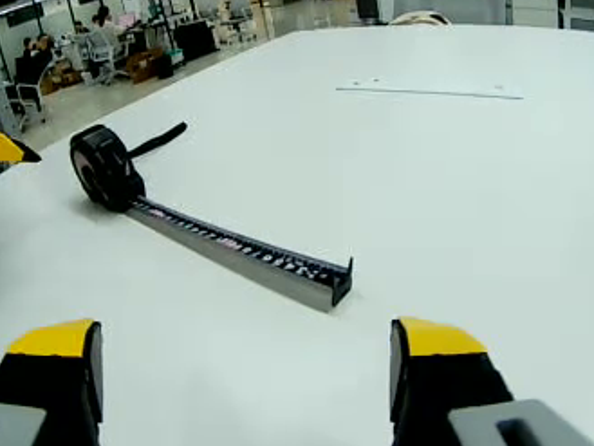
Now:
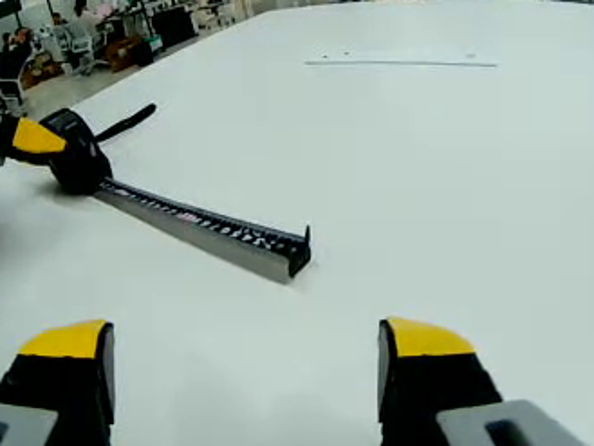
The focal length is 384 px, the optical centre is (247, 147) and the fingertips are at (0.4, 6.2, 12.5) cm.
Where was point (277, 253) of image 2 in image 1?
[320, 283]
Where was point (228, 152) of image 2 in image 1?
[263, 177]
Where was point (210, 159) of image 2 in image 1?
[245, 183]
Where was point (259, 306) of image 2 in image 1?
[300, 333]
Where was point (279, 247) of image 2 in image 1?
[322, 277]
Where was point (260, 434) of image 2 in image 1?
out of view
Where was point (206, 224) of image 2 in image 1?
[247, 251]
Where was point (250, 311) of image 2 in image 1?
[291, 338]
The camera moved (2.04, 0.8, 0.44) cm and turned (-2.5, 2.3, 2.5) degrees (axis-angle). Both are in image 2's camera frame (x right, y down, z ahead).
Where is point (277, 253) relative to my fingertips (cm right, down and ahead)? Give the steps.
Match in image 1: (320, 283)
Lens distortion: too large to triangulate
Estimated depth ≈ 22.1 cm
Right of the camera ≈ 1.8 cm
Down from the camera ≈ 6.3 cm
From the fingertips = (right, down, depth) − fingertips = (1.8, 6.3, 22.1) − (0.4, 6.2, 12.5) = (1.4, 0.1, 9.6) cm
Between the fingers? no
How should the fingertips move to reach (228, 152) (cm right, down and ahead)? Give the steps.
Match in image 1: (263, 177)
Lens distortion: small
Corrected for the turn = (263, 177) rotated by (2.5, -2.3, -2.5) degrees = (248, 160)
Parallax in x = 248 − 228 = 20 px
Pixels from centre = 248 − 247 = 1 px
Depth = (focal length × move right − pixels from centre × move ahead) ÷ parallax = (384 × 2.04 − 1 × 0.44) ÷ 20 = (783.36 − 0.44) ÷ 20 = 782.92 ÷ 20 = 39.1 cm
Right of the camera = (x − centre x) × depth ÷ focal length = (228 − 247) × 39.1 ÷ 384 = -1.9 cm
Down from the camera = (y − centre y) × depth ÷ focal length = (152 − 147) × 39.1 ÷ 384 = 0.5 cm
From the fingertips = (right, down, depth) − fingertips = (-1.9, 0.5, 39.1) − (0.4, 6.2, 12.5) = (-2.3, -5.7, 26.6) cm
Between the fingers? no
